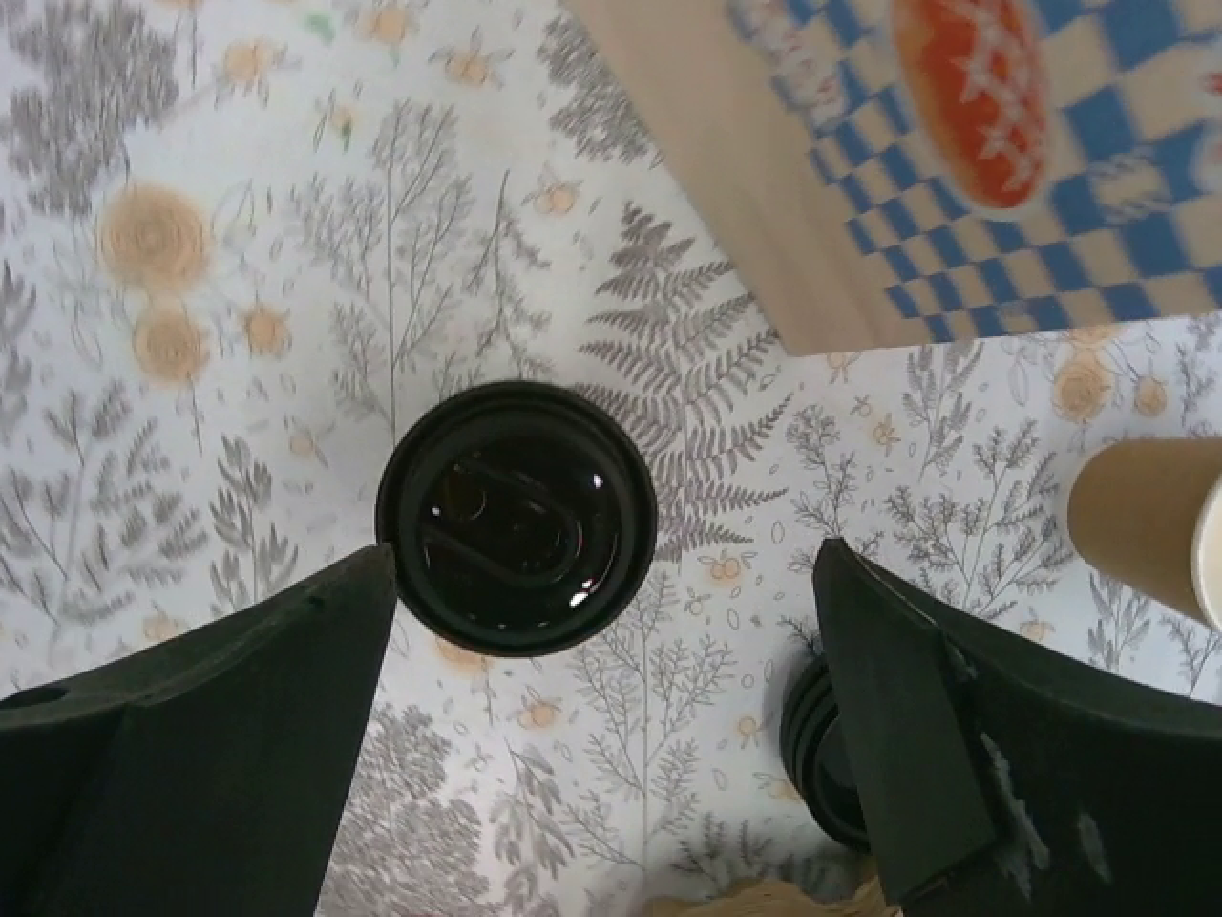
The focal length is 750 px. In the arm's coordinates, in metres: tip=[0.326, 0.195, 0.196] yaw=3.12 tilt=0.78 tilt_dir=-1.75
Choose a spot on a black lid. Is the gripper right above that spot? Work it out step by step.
Black lid: at (516, 514)
Spot straight below the gripper: (569, 503)
Gap right in the picture ≈ -0.016 m
Gap up in the picture ≈ -0.003 m
Picture right, in the arm's axes = (cos(yaw), sin(yaw)) = (cos(3.12), sin(3.12)) = (-1.000, 0.022)
Picture up, in the arm's axes = (-sin(yaw), cos(yaw)) = (-0.022, -1.000)
Move = gap right × picture right + gap up × picture up = -0.016 × (-1.000, 0.022) + (-0.003) × (-0.022, -1.000) = (0.016, 0.003) m
Target = tip + move = (0.326, 0.195) + (0.016, 0.003) = (0.342, 0.198) m
Distance to move = √(0.016² + 0.003²) = 0.016 m
Lined up (within 0.02 m)? 0.016 < 0.02, so yes
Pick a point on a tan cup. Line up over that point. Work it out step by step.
Tan cup: at (1142, 497)
Spot straight below the gripper: (569, 503)
Gap right in the picture ≈ 0.240 m
Gap up in the picture ≈ -0.009 m
Picture right, in the arm's axes = (cos(yaw), sin(yaw)) = (cos(3.12), sin(3.12)) = (-1.000, 0.022)
Picture up, in the arm's axes = (-sin(yaw), cos(yaw)) = (-0.022, -1.000)
Move = gap right × picture right + gap up × picture up = 0.240 × (-1.000, 0.022) + (-0.009) × (-0.022, -1.000) = (-0.240, 0.014) m
Target = tip + move = (0.326, 0.195) + (-0.240, 0.014) = (0.086, 0.209) m
Distance to move = √((-0.240)² + 0.014²) = 0.240 m
Lined up before the move (within 0.02 m)? 0.240 ≥ 0.02, so no
